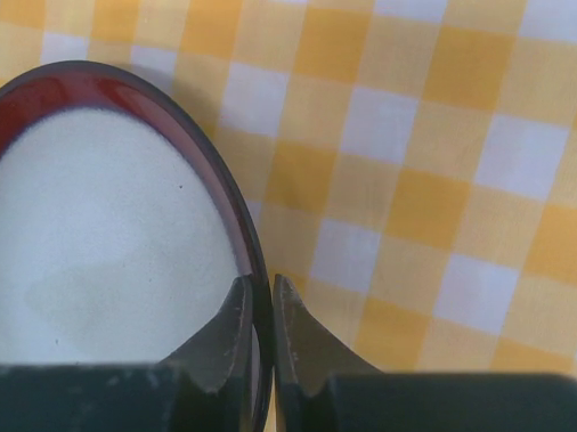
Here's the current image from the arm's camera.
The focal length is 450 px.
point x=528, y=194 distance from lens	16 centimetres
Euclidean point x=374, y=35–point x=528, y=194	8 centimetres
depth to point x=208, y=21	19 centimetres
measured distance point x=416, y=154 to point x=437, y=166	1 centimetre
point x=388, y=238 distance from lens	18 centimetres
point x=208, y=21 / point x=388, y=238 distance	12 centimetres
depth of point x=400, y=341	18 centimetres
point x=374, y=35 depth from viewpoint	17 centimetres
